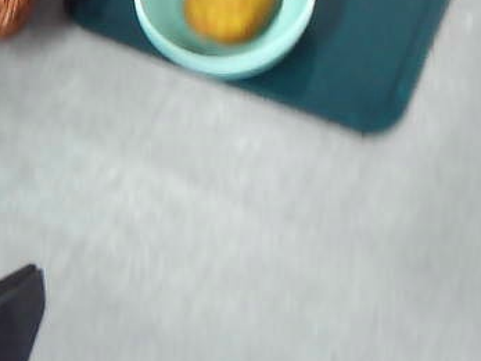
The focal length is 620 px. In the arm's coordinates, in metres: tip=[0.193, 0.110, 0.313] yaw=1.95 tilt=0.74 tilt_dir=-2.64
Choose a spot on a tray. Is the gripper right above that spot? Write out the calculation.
Tray: at (352, 68)
Where the gripper would land: (318, 343)
Gap right in the picture ≈ 0.026 m
Gap up in the picture ≈ 0.187 m
Picture right, in the arm's axes = (cos(yaw), sin(yaw)) = (cos(1.95), sin(1.95)) = (-0.370, 0.929)
Picture up, in the arm's axes = (-sin(yaw), cos(yaw)) = (-0.929, -0.370)
Move = gap right × picture right + gap up × picture up = 0.026 × (-0.370, 0.929) + 0.187 × (-0.929, -0.370) = (-0.183, -0.045) m
Target = tip + move = (0.193, 0.110) + (-0.183, -0.045) = (0.010, 0.065) m
Distance to move = √((-0.183)² + (-0.045)²) = 0.188 m
Lined up (within 0.02 m)? 0.188 ≥ 0.02, so no
